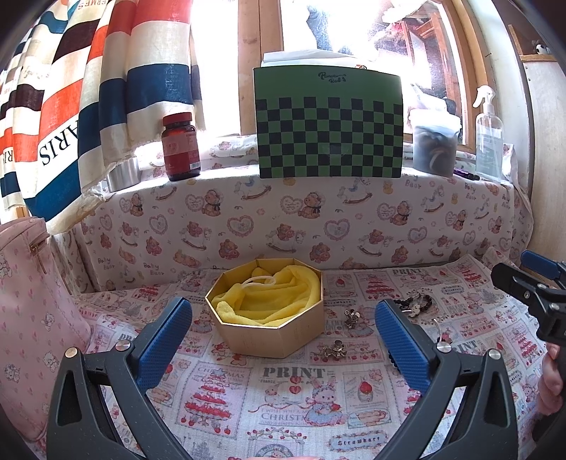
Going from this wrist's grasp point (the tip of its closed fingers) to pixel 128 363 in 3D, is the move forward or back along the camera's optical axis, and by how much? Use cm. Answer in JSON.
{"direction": "back", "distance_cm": 7.9}

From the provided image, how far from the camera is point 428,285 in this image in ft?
0.828

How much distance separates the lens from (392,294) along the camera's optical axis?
0.814 ft

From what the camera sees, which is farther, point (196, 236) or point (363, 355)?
point (196, 236)

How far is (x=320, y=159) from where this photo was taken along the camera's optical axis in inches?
9.16

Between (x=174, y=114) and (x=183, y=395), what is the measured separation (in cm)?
34.4

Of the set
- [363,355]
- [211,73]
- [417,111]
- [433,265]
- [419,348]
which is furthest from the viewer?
[211,73]

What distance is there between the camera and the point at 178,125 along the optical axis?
26.6cm

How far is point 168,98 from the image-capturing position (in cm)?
23.7

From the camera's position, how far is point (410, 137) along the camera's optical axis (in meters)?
0.380

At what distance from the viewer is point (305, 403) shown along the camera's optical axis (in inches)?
5.16

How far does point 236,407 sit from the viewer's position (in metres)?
0.129

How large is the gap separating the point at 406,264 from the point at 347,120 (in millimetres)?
248

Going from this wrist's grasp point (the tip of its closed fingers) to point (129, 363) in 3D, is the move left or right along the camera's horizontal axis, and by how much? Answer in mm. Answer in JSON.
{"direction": "left", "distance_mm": 54}

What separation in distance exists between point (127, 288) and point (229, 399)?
1.182ft

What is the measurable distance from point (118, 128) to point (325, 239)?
0.327 metres

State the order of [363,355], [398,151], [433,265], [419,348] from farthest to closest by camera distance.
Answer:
[433,265] > [398,151] > [363,355] > [419,348]

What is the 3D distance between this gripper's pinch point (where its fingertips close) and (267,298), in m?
0.112

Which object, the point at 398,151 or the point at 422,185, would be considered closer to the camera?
the point at 398,151

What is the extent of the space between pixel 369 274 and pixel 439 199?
0.535ft

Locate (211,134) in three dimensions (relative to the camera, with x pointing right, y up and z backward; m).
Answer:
(-0.147, 0.214, -0.402)

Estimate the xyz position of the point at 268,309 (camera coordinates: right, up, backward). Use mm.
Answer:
(-14, -79, -228)

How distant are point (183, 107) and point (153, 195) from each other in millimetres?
143

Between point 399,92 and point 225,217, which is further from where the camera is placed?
point 225,217

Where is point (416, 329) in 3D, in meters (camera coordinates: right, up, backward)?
(0.056, -0.038, -0.071)

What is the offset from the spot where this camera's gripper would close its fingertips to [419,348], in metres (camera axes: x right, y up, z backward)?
(0.051, -0.006, 0.070)

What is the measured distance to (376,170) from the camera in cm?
23.5
